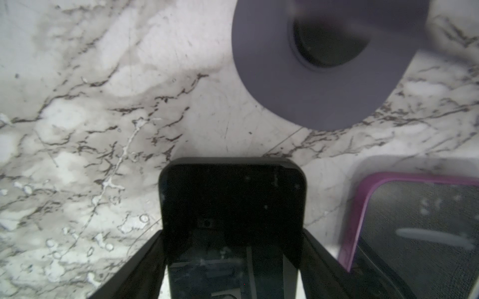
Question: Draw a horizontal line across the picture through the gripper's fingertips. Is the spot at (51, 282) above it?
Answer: no

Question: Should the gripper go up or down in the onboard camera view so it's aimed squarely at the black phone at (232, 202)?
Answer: up

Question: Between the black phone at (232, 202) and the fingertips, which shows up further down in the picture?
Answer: the fingertips

